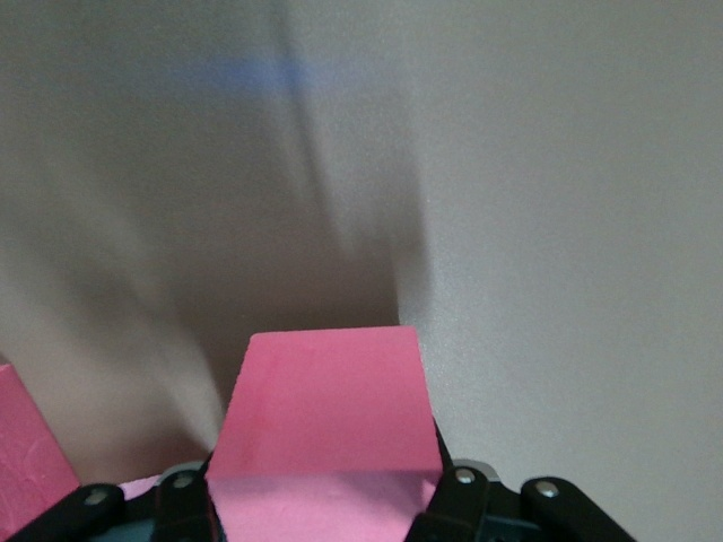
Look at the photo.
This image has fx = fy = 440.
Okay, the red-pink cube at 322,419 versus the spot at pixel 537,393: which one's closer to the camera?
The red-pink cube at 322,419
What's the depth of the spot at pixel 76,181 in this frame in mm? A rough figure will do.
146 millimetres
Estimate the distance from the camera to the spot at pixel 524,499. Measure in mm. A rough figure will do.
104 millimetres
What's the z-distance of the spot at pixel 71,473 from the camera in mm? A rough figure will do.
177 millimetres
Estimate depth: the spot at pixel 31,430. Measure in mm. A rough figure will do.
163 millimetres
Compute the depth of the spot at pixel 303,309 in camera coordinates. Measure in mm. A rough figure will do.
169 millimetres
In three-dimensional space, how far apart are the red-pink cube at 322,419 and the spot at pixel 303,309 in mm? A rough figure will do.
55 millimetres
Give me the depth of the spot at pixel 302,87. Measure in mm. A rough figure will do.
146 millimetres
